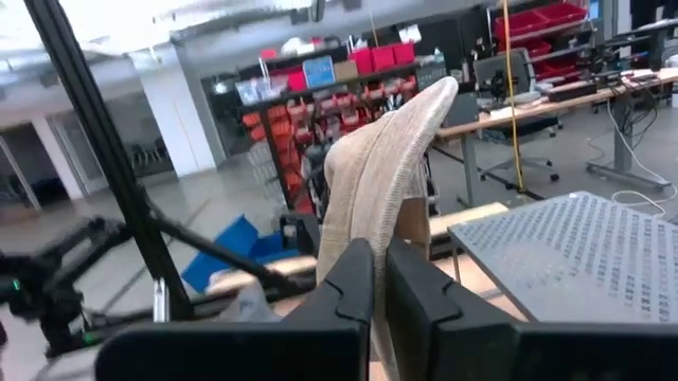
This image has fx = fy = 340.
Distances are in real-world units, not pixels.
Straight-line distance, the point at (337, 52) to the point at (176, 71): 2.4 metres.
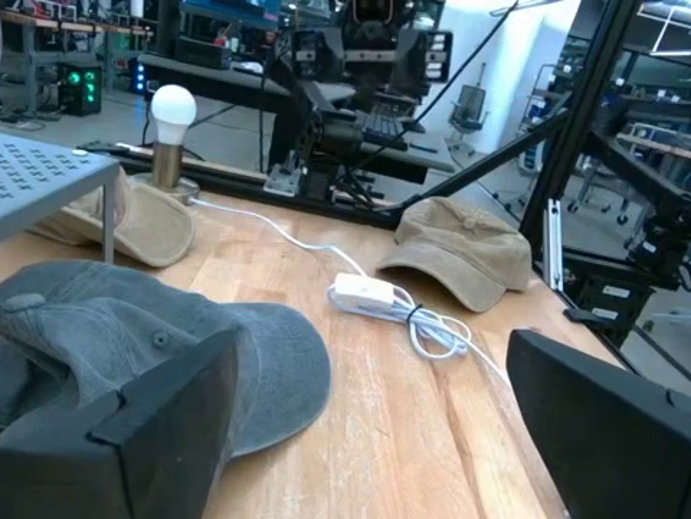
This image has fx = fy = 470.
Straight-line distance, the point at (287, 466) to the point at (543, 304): 0.5 metres.
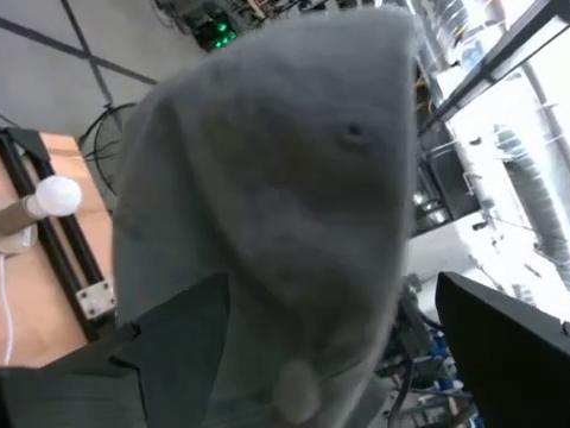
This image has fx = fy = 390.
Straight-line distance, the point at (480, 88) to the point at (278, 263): 3.6 metres.
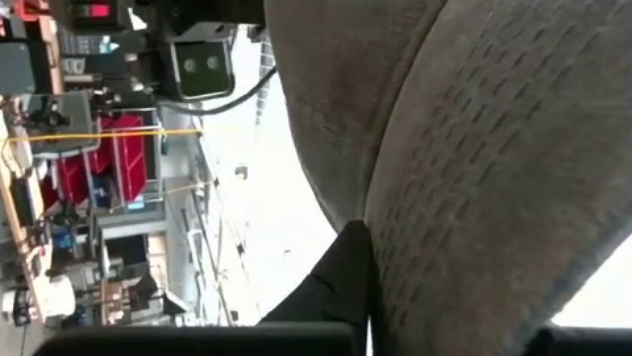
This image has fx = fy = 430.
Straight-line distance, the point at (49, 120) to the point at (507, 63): 3.2 metres.
